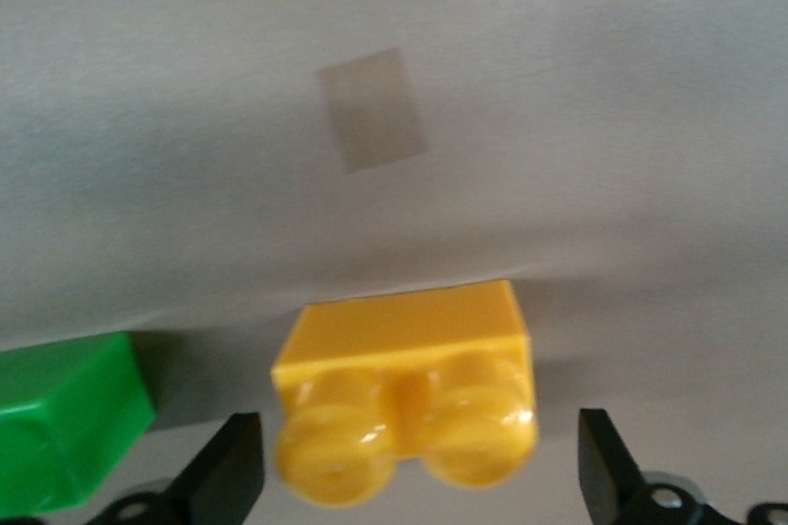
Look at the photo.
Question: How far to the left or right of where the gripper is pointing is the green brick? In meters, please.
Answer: Probably 0.086 meters to the left.

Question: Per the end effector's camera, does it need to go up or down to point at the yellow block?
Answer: Up, in its own frame.

